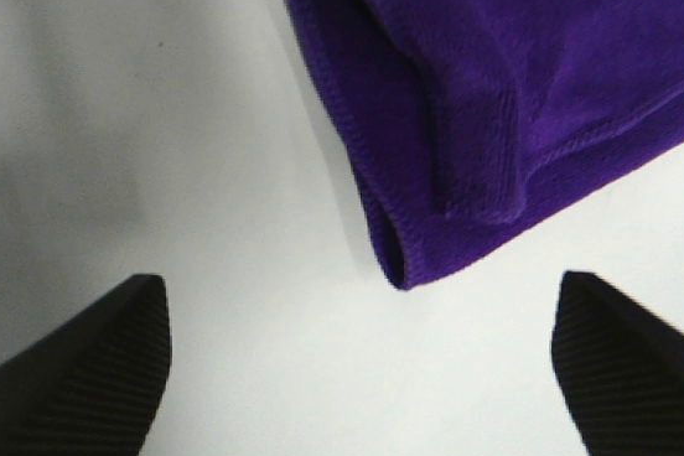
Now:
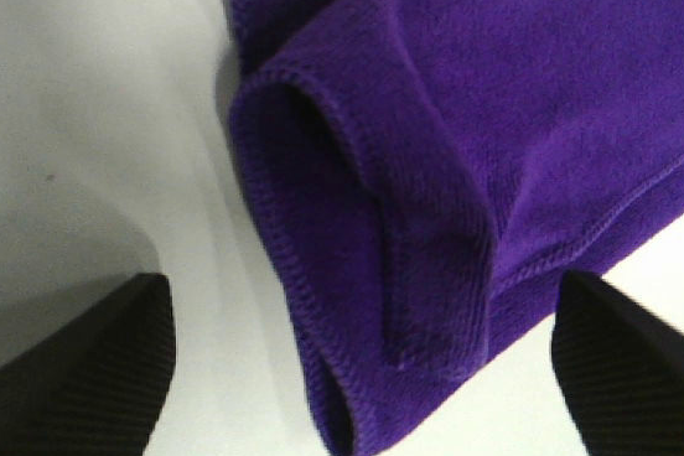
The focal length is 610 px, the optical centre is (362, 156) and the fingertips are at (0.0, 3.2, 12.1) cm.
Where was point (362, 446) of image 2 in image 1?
[411, 270]
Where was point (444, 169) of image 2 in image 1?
[463, 29]
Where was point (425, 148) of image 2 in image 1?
[444, 9]
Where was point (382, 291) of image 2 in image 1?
[430, 153]
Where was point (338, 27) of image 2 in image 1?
out of view
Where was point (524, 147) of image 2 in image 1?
[563, 23]
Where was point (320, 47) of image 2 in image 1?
out of view
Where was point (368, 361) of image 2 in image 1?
[418, 207]
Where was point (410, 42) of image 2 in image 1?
out of view
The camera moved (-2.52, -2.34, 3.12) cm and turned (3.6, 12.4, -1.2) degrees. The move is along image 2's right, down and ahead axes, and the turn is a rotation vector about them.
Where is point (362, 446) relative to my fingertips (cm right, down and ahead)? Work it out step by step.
In image 1: (411, 270)
Lens distortion: small
Corrected for the turn = (411, 270) rotated by (-3.6, -12.4, 1.2) degrees = (275, 311)
Parallax in y = 311 − 446 = -135 px
Pixels from centre = 311 − 156 = 155 px
Depth = (focal length × move down − pixels from centre × move ahead) / parallax = (610 × (-2.34) − 155 × 3.12) / (-135) = (-1427.4 − 483.6) / (-135) = -1911 / (-135) = 14.2 cm
Right of the camera = (x − centre x) × depth / focal length = (362 − 362) × 14.2 / 610 = 0.0 cm
Down from the camera = (y − centre y) × depth / focal length = (446 − 156) × 14.2 / 610 = 6.8 cm
From the fingertips = (right, down, depth) − fingertips = (0.0, 6.8, 14.2) − (0.0, 3.2, 12.1) = (0.0, 3.6, 2.1) cm
Between the fingers? no
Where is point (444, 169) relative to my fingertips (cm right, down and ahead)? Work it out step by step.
In image 1: (463, 29)
Lens distortion: small
Corrected for the turn = (463, 29) rotated by (-3.6, -12.4, 1.2) degrees = (332, 71)
Parallax in x = 332 − 444 = -112 px
Pixels from centre = 332 − 362 = -30 px
Depth = (focal length × move right − pixels from centre × move ahead) / parallax = (610 × (-2.52) − (-30) × 3.12) / (-112) = (-1537.2 − (-93.6)) / (-112) = -1443.6 / (-112) = 12.9 cm
Right of the camera = (x − centre x) × depth / focal length = (444 − 362) × 12.9 / 610 = 1.7 cm
Down from the camera = (y − centre y) × depth / focal length = (169 − 156) × 12.9 / 610 = 0.3 cm
From the fingertips = (right, down, depth) − fingertips = (1.7, 0.3, 12.9) − (0.0, 3.2, 12.1) = (1.7, -2.9, 0.8) cm
Between the fingers? no
